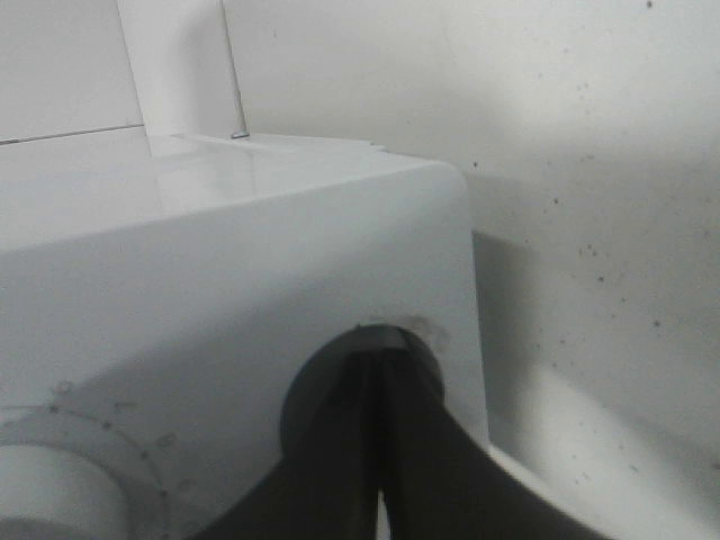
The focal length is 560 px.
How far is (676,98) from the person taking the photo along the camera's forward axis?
8.9cm

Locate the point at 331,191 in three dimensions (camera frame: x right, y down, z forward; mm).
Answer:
(-5, -11, 102)

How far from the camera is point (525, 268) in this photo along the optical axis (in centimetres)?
13.2

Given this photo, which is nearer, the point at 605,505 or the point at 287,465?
the point at 287,465

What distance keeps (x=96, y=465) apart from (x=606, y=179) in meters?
0.10

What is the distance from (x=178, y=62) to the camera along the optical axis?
49.6 centimetres

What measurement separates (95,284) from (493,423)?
4.53 inches

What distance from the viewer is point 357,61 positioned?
0.623 feet

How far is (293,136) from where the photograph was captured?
26.0cm

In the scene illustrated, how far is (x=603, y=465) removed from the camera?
122mm

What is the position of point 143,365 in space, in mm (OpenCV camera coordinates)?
(-35, 19, 91)

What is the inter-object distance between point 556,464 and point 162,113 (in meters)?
0.62

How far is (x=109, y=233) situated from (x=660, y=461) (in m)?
0.11

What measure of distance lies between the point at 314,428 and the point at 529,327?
68mm

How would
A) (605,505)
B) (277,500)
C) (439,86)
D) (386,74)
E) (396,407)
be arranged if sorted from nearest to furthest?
(277,500) < (396,407) < (605,505) < (439,86) < (386,74)

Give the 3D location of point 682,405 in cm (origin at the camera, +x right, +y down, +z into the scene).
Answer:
(5.7, 2.8, 10.0)

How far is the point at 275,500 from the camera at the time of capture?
0.07 meters

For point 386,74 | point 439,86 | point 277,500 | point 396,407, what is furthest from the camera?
point 386,74

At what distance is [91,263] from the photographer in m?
0.09

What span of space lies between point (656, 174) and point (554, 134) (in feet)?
0.08

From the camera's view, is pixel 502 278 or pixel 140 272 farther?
pixel 502 278

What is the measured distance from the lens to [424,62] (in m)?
0.15

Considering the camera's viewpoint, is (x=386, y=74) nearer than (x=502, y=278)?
No
